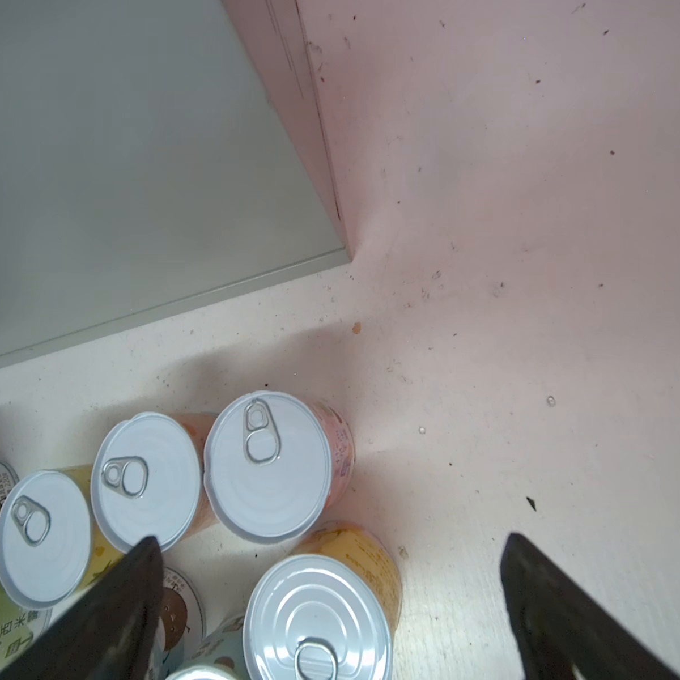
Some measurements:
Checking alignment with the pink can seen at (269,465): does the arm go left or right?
left
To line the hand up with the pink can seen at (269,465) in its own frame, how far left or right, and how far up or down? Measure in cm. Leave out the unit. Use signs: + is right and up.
-2.8, -6.1
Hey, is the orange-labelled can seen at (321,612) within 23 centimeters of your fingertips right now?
Yes
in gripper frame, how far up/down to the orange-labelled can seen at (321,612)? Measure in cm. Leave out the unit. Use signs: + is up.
-10.8
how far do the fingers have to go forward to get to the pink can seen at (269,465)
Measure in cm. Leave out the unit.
9.3
